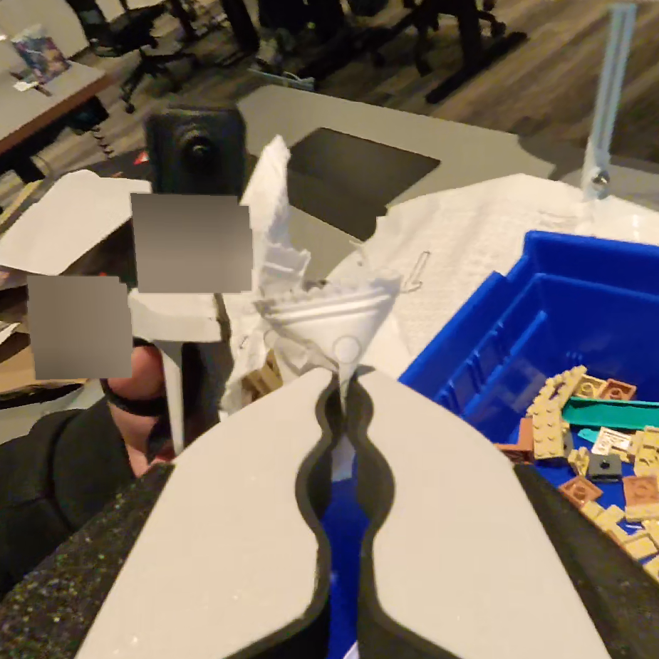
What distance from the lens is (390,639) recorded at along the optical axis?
0.065m

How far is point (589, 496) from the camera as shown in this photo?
29.1cm

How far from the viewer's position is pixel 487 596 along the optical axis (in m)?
0.068

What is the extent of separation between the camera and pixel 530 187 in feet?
1.401

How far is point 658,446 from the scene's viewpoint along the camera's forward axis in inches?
11.48

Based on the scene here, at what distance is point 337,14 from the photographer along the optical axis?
3.424m

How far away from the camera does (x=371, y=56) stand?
3354 mm

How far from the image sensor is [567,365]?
1.147ft

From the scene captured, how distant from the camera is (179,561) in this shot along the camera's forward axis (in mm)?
74
